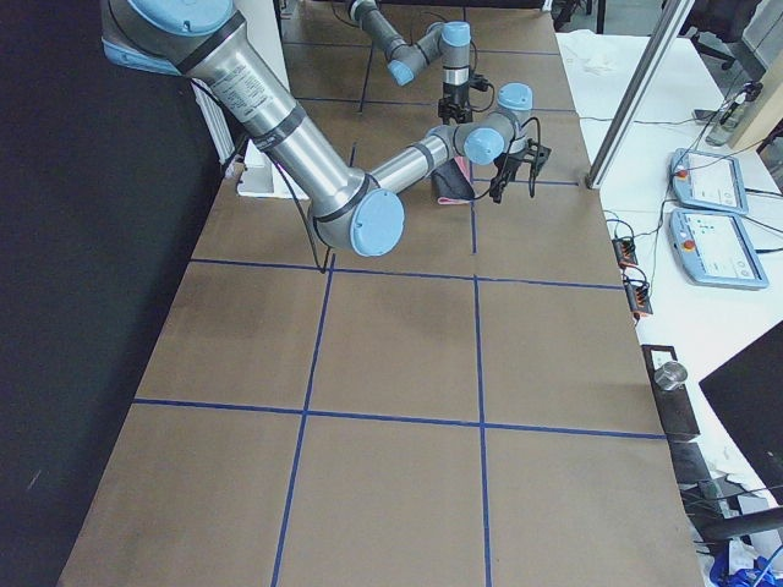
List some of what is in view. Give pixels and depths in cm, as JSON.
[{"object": "metal cup", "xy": [667, 377], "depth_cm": 107.9}, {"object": "black tray", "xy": [674, 406], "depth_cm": 106.9}, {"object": "aluminium frame post", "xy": [672, 23], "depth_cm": 101.7}, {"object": "black monitor", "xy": [745, 393], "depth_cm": 88.2}]
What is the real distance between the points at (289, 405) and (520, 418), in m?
0.524
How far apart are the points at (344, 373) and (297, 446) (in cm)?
19.4
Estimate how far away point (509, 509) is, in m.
0.911
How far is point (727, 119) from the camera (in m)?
1.653
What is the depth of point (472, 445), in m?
0.981
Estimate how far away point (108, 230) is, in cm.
102.6
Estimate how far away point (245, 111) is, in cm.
64.0
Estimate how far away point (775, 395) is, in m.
0.819
